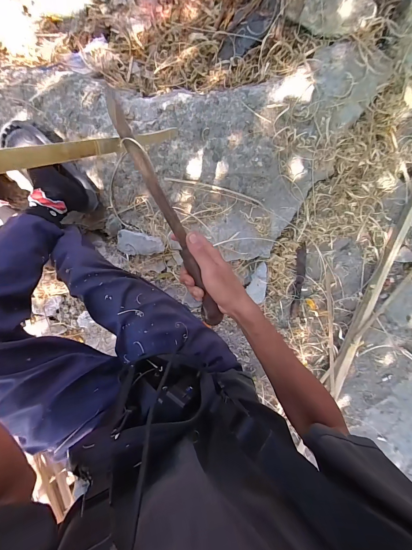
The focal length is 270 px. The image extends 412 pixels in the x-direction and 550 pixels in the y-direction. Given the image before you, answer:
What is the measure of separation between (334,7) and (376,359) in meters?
1.113

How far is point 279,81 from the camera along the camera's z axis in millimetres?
788

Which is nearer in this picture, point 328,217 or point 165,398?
point 165,398

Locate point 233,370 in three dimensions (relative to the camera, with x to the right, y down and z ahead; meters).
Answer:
(0.058, 0.204, 0.573)

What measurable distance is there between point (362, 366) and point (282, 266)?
0.480 meters

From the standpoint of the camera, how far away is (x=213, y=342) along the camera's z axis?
1.922 ft

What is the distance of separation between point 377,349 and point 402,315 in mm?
149

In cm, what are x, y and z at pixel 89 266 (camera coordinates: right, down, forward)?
(-25.0, -1.8, 57.5)

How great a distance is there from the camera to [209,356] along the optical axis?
0.551 meters

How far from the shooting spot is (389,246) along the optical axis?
91.1 cm

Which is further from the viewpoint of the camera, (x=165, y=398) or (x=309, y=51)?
(x=309, y=51)

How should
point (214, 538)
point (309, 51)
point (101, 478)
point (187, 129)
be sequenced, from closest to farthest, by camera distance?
point (214, 538), point (101, 478), point (187, 129), point (309, 51)

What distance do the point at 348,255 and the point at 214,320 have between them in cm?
67.1

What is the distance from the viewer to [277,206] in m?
0.842

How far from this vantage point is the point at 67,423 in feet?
1.580

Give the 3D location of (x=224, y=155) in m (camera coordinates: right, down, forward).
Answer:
(0.052, -0.347, 0.777)

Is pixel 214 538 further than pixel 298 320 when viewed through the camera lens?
No

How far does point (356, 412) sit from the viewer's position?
0.953 meters

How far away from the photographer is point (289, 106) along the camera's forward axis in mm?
739

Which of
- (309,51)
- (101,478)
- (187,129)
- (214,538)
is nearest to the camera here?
(214,538)

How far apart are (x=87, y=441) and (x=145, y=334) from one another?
0.739 ft

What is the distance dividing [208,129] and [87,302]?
1.844 feet

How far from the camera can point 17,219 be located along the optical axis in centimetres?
58.9
